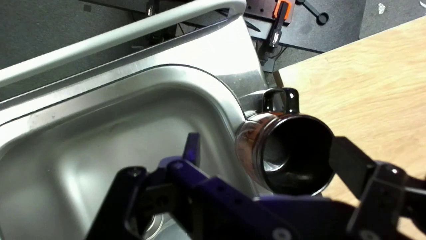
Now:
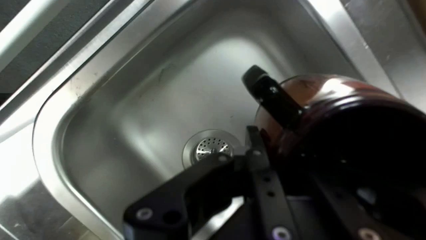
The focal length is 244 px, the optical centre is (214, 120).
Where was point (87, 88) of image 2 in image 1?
[41, 125]
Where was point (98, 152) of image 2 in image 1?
[27, 179]
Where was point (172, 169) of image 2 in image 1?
[92, 213]
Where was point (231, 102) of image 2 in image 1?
hidden
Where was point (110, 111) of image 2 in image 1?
[56, 145]
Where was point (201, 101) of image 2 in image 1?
[139, 159]
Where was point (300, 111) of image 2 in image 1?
moved
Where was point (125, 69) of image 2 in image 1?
[83, 115]
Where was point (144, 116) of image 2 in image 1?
[85, 157]
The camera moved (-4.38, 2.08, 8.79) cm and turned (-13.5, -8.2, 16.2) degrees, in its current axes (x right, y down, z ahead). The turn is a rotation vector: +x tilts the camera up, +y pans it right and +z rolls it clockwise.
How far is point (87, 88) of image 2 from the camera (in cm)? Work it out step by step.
Match in image 1: (41, 125)
Lens distortion: small
Without the rotation = (41, 125) rotated by (13.5, 8.2, -16.2) degrees = (88, 109)
Disparity in y = 109 - 88 = 21 px
Pixels from centre = 109 - 120 = -11 px
Depth = (focal length × move down - pixels from centre × move ahead) / disparity = (244 × 2.08 - (-11) × 8.79) / 21 = (507.52 - (-96.69)) / 21 = 604.21 / 21 = 28.8 cm
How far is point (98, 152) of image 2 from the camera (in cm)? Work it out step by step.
Match in image 1: (27, 179)
Lens distortion: small
Without the rotation = (27, 179) rotated by (13.5, 8.2, -16.2) degrees = (97, 157)
Disparity in y = 157 - 152 = 5 px, too small to triangulate
Estimated depth ≈ 36.3 cm
